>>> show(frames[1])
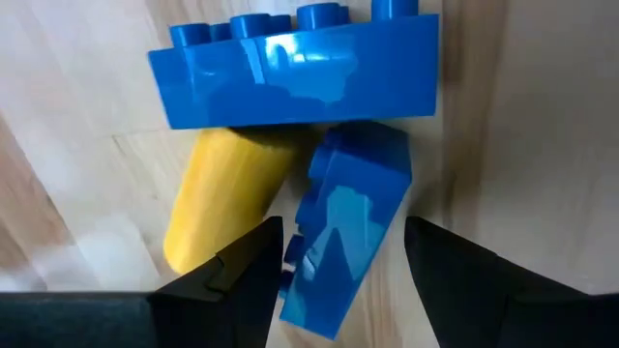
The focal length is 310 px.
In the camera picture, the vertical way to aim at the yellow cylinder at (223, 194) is up.
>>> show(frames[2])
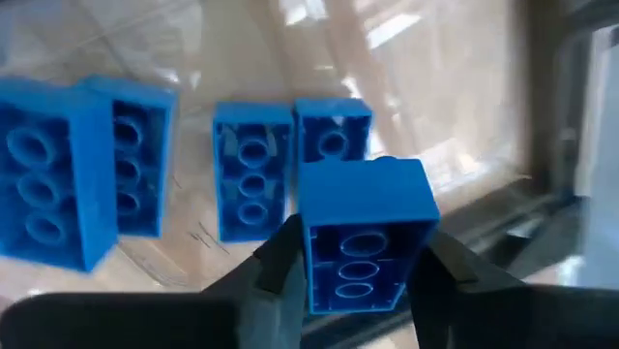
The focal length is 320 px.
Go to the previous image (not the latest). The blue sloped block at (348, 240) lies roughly 0.027 m from the fingertips.
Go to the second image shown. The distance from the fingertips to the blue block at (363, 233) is 0.034 m.
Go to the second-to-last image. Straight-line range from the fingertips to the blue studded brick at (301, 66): 0.064 m.
